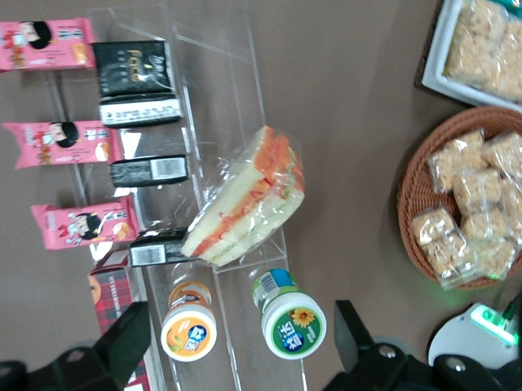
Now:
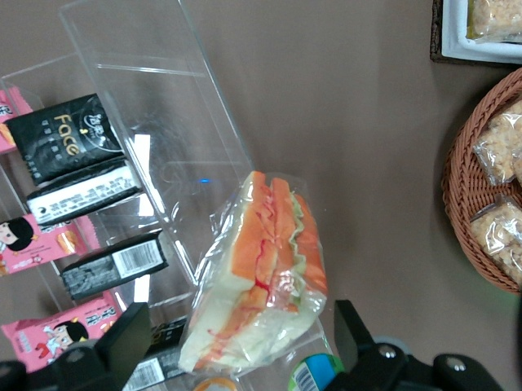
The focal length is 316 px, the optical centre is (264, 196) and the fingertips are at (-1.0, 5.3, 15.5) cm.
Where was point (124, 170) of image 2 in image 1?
[174, 101]
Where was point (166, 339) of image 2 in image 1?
[172, 235]
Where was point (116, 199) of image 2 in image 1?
[162, 122]
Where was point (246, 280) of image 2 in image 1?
[260, 173]
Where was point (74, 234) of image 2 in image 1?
[110, 146]
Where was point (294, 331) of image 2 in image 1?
[272, 223]
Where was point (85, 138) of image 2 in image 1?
[147, 72]
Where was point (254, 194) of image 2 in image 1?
[266, 137]
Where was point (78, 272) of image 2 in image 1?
[123, 167]
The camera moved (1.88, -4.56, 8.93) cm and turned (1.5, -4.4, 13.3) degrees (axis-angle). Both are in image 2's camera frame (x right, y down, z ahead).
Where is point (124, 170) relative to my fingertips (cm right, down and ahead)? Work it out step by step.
Same point in image 1: (174, 101)
Lens distortion: small
Without the rotation = (174, 101) rotated by (-1.5, 4.4, -13.3) degrees = (182, 132)
Disparity in x = 182 - 124 = 58 px
Pixels from centre = 182 - 264 = -82 px
Depth = (focal length * move right - pixels from centre * move ahead) / disparity = (316 * 1.88 - (-82) * 8.93) / 58 = (594.08 - (-732.26)) / 58 = 1326.34 / 58 = 22.9 cm
Right of the camera: about -10.3 cm
Down from the camera: about -1.9 cm
Offset = (right, down, depth) - fingertips = (-10.3, -1.9, 22.9) - (-1.0, 5.3, 15.5) = (-9.3, -7.2, 7.4) cm
Between the fingers? no
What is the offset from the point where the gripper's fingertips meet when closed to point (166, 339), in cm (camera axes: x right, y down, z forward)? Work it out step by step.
Same point in image 1: (172, 235)
Lens distortion: small
Without the rotation = (172, 235) rotated by (-1.5, 4.4, -13.3) degrees = (209, 260)
Disparity in y = 260 - 339 = -79 px
Pixels from centre = 260 - 196 = 64 px
Depth = (focal length * move down - pixels from centre * move ahead) / disparity = (316 * (-4.56) - 64 * 8.93) / (-79) = (-1440.96 - 571.52) / (-79) = -2012.48 / (-79) = 25.5 cm
Right of the camera: about -8.0 cm
Down from the camera: about 11.7 cm
Offset = (right, down, depth) - fingertips = (-8.0, 11.7, 25.5) - (-1.0, 5.3, 15.5) = (-7.0, 6.4, 10.0) cm
Between the fingers? no
